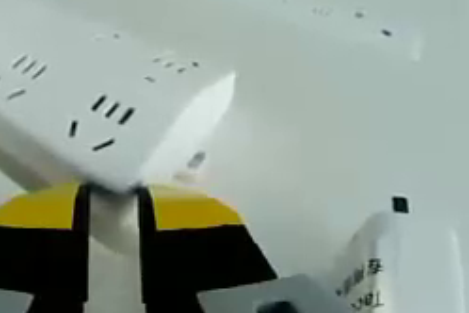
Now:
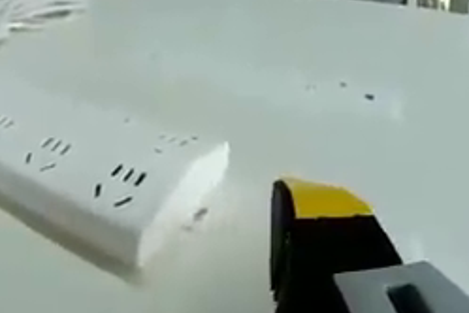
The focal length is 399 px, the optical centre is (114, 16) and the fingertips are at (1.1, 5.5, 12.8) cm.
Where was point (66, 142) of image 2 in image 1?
[42, 63]
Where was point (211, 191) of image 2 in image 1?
[212, 131]
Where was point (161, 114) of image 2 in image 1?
[156, 29]
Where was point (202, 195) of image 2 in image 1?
[200, 136]
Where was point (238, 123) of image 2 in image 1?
[243, 45]
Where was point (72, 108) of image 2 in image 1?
[56, 21]
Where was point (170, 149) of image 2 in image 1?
[165, 78]
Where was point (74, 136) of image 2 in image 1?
[51, 56]
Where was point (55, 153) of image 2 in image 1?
[26, 77]
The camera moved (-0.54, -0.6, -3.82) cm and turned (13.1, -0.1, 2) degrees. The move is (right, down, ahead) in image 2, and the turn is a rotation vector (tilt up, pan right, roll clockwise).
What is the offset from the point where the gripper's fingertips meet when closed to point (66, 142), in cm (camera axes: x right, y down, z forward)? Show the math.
Same point in image 1: (42, 63)
Lens distortion: small
Without the rotation = (42, 63) rotated by (-13.1, 0.1, -2) degrees = (42, 162)
Disparity in x = 42 - 66 = -24 px
Pixels from centre = 42 - 114 = -72 px
Depth = (focal length * move right - pixels from centre * move ahead) / disparity = (399 * (-0.54) - (-72) * (-3.82)) / (-24) = (-215.46 - 275.04) / (-24) = -490.5 / (-24) = 20.4 cm
Right of the camera ≈ -2.5 cm
Down from the camera ≈ 6.7 cm
From the fingertips = (right, down, depth) - fingertips = (-2.5, 6.7, 20.4) - (1.1, 5.5, 12.8) = (-3.6, 1.2, 7.6) cm
If I closed now, would that point be between the fingertips? no
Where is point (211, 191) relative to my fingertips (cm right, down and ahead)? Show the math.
Same point in image 1: (212, 131)
Lens distortion: too large to triangulate
Depth by eye ≈ 19.9 cm
Right of the camera ≈ 5.4 cm
Down from the camera ≈ 9.6 cm
From the fingertips = (right, down, depth) - fingertips = (5.4, 9.6, 19.9) - (1.1, 5.5, 12.8) = (4.3, 4.1, 7.1) cm
If I closed now, would that point be between the fingertips? no
